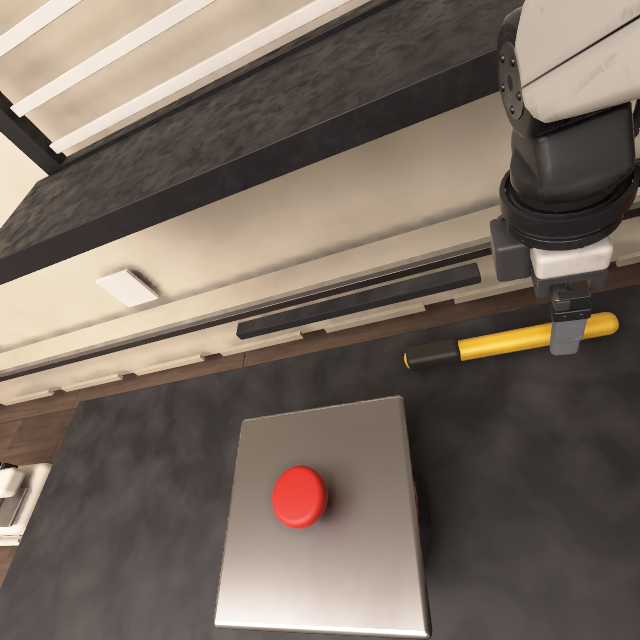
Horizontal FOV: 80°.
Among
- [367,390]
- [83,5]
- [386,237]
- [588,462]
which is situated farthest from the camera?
[386,237]

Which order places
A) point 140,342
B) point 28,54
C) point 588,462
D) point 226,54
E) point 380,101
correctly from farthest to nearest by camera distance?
point 140,342 > point 28,54 > point 226,54 > point 380,101 > point 588,462

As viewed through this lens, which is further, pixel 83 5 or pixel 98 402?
pixel 83 5

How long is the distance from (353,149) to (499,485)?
2.980 ft

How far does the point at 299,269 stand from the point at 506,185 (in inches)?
40.73

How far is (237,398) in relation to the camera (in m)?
0.45

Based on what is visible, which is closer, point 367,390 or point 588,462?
point 588,462

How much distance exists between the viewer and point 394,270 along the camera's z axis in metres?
1.07

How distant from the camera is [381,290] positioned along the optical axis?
1.415 feet

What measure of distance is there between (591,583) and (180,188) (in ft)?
2.08

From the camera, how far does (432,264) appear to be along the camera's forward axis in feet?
3.40

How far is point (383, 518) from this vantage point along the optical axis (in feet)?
0.75

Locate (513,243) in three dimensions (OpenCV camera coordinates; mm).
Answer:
(128, -51, 249)

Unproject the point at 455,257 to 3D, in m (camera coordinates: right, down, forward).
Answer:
(0.364, -0.168, 1.012)

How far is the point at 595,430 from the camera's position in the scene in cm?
28.9

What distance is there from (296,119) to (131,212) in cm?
30.7

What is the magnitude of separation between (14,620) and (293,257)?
1.08m

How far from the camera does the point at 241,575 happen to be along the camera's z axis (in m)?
0.24

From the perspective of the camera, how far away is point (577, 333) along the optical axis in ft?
0.87

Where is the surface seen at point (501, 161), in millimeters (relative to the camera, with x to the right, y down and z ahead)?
(488, -426, 1013)

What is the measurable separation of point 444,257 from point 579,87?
37.42 inches

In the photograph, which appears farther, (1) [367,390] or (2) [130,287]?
(2) [130,287]

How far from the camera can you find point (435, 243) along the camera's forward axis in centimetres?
108.9
